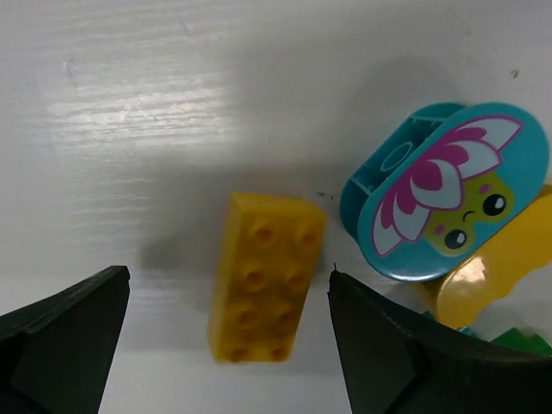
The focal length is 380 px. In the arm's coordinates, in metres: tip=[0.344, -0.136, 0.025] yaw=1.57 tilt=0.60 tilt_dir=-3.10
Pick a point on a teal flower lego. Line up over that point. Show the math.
Teal flower lego: at (450, 189)
Spot straight below the gripper: (226, 278)
Gap right in the image ≈ 0.071 m
Gap up in the image ≈ 0.040 m
Image right, in the arm's axes = (cos(yaw), sin(yaw)) = (cos(1.57), sin(1.57)) = (0.001, 1.000)
Image up, in the arm's axes = (-sin(yaw), cos(yaw)) = (-1.000, 0.001)
Move = gap right × image right + gap up × image up = 0.071 × (0.001, 1.000) + 0.040 × (-1.000, 0.001) = (-0.040, 0.071) m
New position = tip + move = (0.344, -0.136) + (-0.040, 0.071) = (0.304, -0.065) m
Length of the move = √((-0.040)² + 0.071²) = 0.081 m
Already lined up (within 0.02 m)? 0.081 ≥ 0.02, so no
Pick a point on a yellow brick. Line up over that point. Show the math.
Yellow brick: at (268, 277)
Spot straight below the gripper: (226, 278)
Gap right in the image ≈ 0.016 m
Gap up in the image ≈ 0.007 m
Image right, in the arm's axes = (cos(yaw), sin(yaw)) = (cos(1.57), sin(1.57)) = (0.001, 1.000)
Image up, in the arm's axes = (-sin(yaw), cos(yaw)) = (-1.000, 0.001)
Move = gap right × image right + gap up × image up = 0.016 × (0.001, 1.000) + 0.007 × (-1.000, 0.001) = (-0.007, 0.016) m
New position = tip + move = (0.344, -0.136) + (-0.007, 0.016) = (0.337, -0.120) m
Length of the move = √((-0.007)² + 0.016²) = 0.017 m
Already lined up (within 0.02 m)? 0.017 < 0.02, so yes
